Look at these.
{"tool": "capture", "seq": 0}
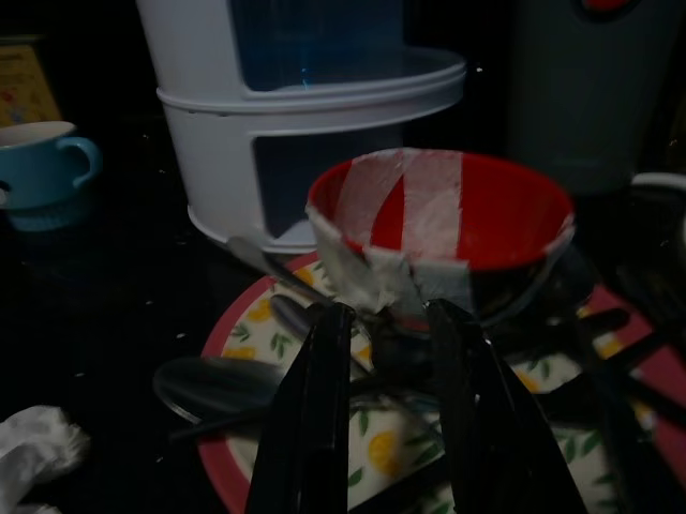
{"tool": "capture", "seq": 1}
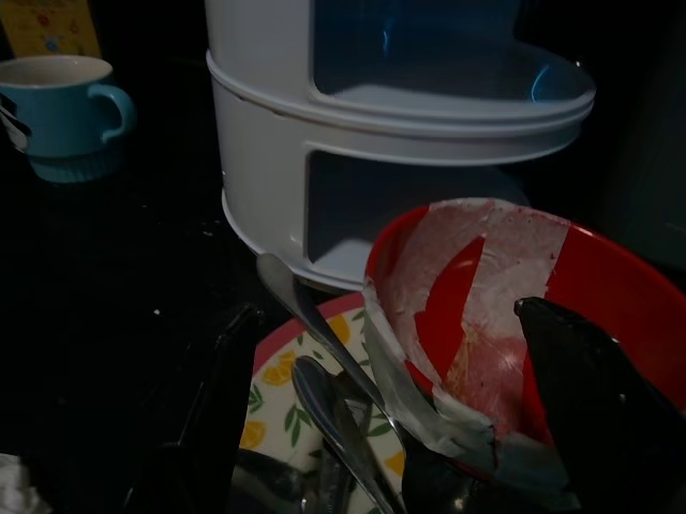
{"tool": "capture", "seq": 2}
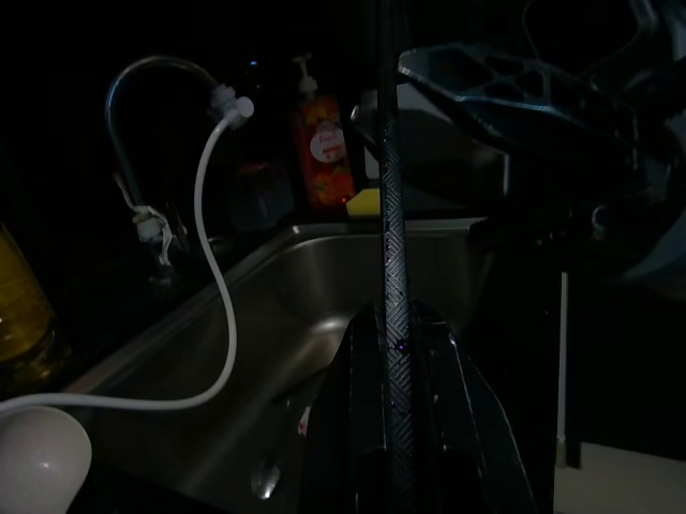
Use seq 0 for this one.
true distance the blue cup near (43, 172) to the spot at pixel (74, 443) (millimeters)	262
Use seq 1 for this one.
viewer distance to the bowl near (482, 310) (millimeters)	223
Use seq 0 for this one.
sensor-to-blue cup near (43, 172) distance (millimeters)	354
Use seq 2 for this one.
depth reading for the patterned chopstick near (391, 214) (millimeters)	95
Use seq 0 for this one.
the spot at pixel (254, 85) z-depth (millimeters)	251
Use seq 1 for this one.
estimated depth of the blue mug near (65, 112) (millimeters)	304
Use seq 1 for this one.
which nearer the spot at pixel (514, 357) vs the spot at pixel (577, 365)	spot at pixel (577, 365)
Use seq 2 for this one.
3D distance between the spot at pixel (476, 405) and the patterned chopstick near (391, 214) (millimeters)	43
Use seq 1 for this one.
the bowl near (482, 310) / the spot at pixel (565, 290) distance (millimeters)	40
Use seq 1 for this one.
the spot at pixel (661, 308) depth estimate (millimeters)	165
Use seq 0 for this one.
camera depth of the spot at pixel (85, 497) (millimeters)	169
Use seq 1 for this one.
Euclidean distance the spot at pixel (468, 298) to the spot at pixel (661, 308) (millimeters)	83
